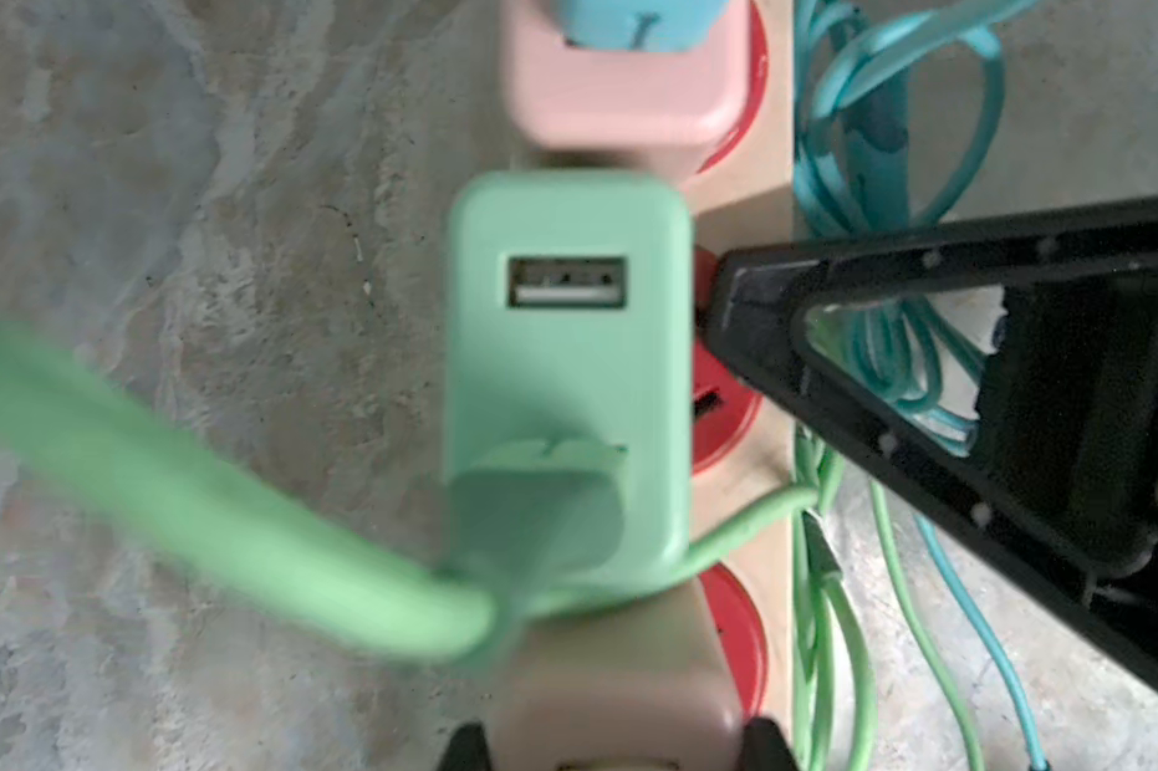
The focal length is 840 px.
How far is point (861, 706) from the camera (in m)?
0.177
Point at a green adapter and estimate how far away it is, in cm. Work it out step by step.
Position in the image: (572, 367)
Endpoints: (445, 393), (690, 393)
Apparent size = 690 − 445 = 245 px
True size ≈ 2.6 cm
Depth = focal length × true size / apparent size = 840 × 2.6 / 245 = 8.9 cm
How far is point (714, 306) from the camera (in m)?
0.132
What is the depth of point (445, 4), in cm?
19.5
